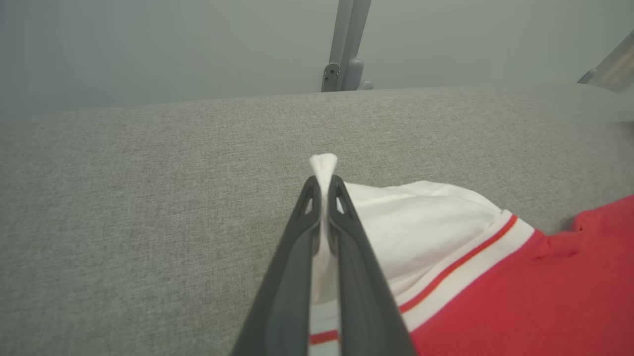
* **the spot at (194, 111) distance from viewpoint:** 7.3 in
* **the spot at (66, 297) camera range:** 4.0 in
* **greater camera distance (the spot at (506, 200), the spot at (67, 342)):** the spot at (506, 200)
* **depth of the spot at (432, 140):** 7.7 in
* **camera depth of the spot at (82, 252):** 4.4 in
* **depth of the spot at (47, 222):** 4.7 in
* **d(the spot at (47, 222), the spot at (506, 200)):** 10.9 in
